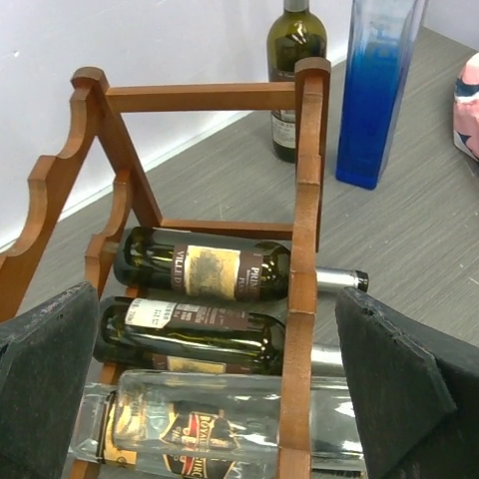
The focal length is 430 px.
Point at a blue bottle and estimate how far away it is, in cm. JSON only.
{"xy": [376, 80], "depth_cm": 47.5}
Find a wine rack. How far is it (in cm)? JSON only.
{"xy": [100, 100], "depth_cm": 40.3}
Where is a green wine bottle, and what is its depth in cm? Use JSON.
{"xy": [159, 334], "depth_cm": 43.3}
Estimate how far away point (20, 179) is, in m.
0.611
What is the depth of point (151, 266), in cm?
49.3
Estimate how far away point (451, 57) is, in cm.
75.3
